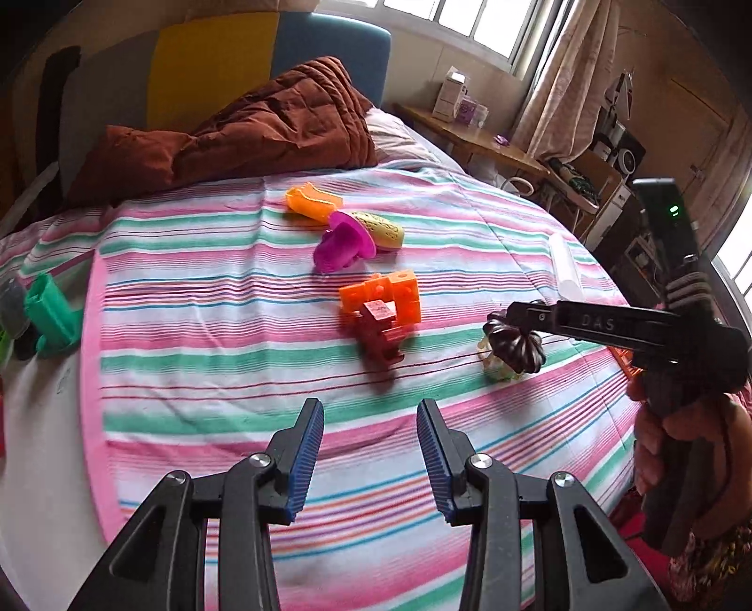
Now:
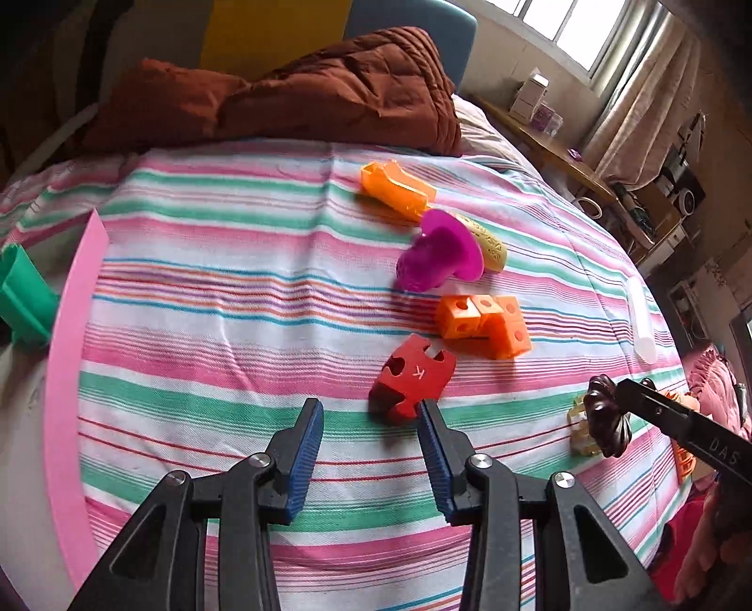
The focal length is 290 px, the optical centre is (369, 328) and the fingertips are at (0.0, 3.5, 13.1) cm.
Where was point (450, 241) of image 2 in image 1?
[350, 233]
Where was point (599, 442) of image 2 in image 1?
[504, 359]
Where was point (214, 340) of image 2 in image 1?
[194, 321]
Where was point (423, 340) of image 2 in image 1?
[336, 303]
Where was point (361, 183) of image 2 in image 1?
[287, 204]
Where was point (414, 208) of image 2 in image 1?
[327, 215]
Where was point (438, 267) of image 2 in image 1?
[343, 253]
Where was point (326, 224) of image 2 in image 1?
[262, 238]
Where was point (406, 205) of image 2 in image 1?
[321, 214]
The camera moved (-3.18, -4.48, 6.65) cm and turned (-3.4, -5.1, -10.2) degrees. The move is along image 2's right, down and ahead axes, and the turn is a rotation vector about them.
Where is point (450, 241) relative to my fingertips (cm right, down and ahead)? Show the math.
In image 1: (350, 233)
Lens distortion: too large to triangulate
Estimated depth ≈ 17.2 cm
Right of the camera ≈ 5.1 cm
Down from the camera ≈ -5.5 cm
From the fingertips = (right, down, depth) - fingertips = (5.1, -5.5, 17.2) - (0.0, 3.5, 13.1) = (5.1, -9.0, 4.1) cm
Would closing now pinch that exact spot? no
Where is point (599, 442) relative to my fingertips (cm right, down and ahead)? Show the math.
In image 1: (504, 359)
Lens distortion: too large to triangulate
Estimated depth ≈ 13.9 cm
Right of the camera ≈ 15.6 cm
Down from the camera ≈ 7.8 cm
From the fingertips = (right, down, depth) - fingertips = (15.6, 7.8, 13.9) - (0.0, 3.5, 13.1) = (15.6, 4.3, 0.8) cm
Would closing now pinch that exact spot? no
